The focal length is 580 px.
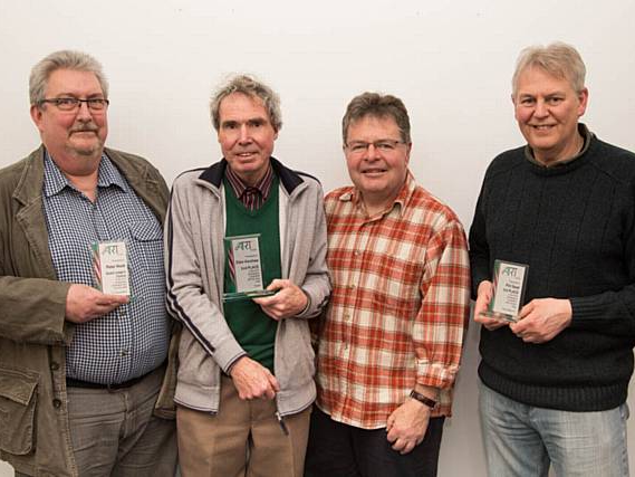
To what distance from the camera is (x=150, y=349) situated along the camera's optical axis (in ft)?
5.91

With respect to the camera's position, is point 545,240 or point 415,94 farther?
point 415,94

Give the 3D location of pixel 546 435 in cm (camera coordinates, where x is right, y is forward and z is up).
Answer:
(66, 169, -57)

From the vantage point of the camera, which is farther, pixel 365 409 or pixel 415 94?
pixel 415 94

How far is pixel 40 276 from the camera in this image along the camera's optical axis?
5.59 ft

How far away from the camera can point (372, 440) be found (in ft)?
5.97

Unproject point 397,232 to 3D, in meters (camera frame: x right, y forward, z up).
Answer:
(0.25, 1.82, 0.02)

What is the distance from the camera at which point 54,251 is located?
1710 mm

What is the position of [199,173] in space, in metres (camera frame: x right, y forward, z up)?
(-0.37, 1.80, 0.20)

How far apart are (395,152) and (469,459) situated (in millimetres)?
1315

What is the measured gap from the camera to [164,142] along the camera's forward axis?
224 cm

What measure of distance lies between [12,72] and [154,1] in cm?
60

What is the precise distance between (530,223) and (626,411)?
0.62 m

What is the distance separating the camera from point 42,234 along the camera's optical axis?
1699mm

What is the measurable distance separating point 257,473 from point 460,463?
3.02 ft

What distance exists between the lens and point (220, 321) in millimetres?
1684

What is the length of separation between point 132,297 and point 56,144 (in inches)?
20.4

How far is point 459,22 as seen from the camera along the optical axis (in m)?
2.14

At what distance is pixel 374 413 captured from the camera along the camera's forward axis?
5.90 ft

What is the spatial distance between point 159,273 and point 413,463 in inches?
39.3
